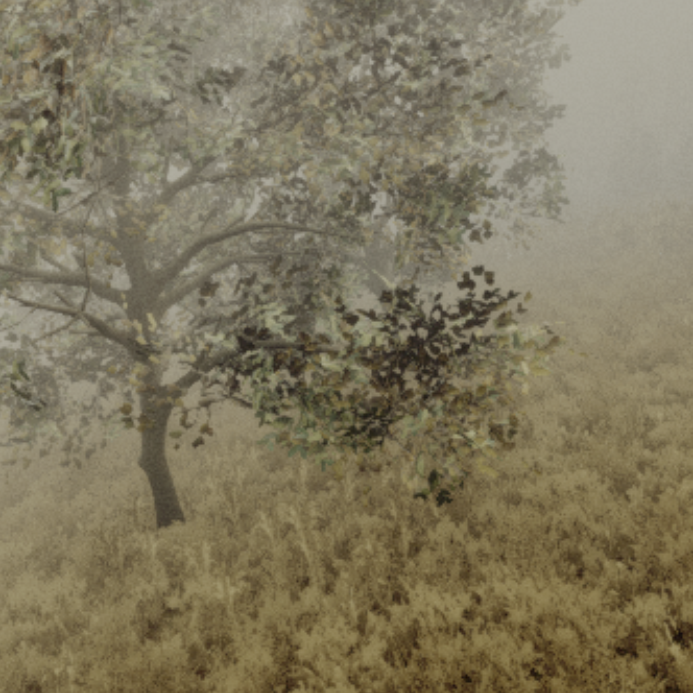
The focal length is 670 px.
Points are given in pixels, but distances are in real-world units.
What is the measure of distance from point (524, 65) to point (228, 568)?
12.4 metres

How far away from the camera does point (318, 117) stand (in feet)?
24.4

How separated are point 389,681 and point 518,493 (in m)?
3.14

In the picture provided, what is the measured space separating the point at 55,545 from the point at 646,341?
10.7m

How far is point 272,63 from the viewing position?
21.8ft

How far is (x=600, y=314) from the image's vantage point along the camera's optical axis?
632 inches

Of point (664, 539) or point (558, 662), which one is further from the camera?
point (664, 539)

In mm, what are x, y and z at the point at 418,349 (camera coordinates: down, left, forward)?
(-17, -726, 7271)

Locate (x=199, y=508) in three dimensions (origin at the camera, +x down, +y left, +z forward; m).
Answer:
(2.07, 1.99, 9.09)

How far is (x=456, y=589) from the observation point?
652cm

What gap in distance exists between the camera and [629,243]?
89.3 feet

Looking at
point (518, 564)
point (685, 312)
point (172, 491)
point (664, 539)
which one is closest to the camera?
point (664, 539)

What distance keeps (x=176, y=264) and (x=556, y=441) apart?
18.1 feet

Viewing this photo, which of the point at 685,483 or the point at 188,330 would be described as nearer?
the point at 685,483

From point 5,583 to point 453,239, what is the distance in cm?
680

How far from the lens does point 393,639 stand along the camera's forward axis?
605cm

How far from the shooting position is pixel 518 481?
8.68 metres

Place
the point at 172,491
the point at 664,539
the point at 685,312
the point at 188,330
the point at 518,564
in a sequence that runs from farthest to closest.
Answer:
1. the point at 685,312
2. the point at 188,330
3. the point at 172,491
4. the point at 518,564
5. the point at 664,539

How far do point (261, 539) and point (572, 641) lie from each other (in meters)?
3.83

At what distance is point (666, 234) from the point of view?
83.2ft

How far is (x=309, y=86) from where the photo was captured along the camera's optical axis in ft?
24.5

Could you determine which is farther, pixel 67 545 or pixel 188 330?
pixel 188 330

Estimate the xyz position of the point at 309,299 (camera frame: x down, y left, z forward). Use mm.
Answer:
(-655, 508, 8727)
